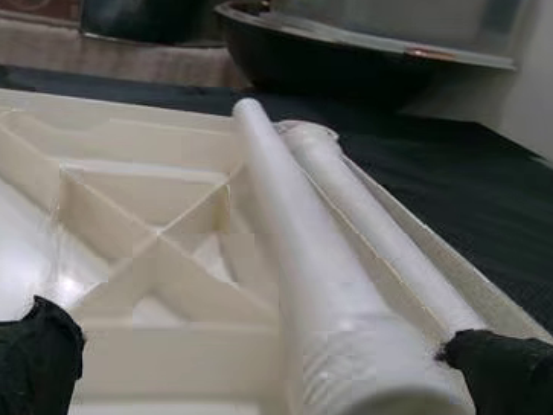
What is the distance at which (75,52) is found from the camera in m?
1.064

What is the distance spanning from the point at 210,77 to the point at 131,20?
16.7cm

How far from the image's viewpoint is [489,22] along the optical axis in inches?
34.31

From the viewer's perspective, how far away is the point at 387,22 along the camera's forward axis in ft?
2.706

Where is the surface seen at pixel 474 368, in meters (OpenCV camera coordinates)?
(0.031, 0.026, 0.099)

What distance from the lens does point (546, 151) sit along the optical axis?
841mm

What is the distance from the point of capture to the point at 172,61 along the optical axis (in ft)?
3.651

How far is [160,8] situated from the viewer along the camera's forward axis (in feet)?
3.635

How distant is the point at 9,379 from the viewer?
0.071 m

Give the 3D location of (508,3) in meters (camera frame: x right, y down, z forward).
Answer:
(0.303, -0.266, 0.862)

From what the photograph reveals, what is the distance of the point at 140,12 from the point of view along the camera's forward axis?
1.083 meters

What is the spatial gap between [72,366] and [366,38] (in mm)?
756

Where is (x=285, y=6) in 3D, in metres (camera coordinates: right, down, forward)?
(0.012, -0.296, 0.950)

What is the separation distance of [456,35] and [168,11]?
51.7 centimetres

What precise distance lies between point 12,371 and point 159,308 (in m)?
0.171

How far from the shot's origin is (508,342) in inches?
3.71
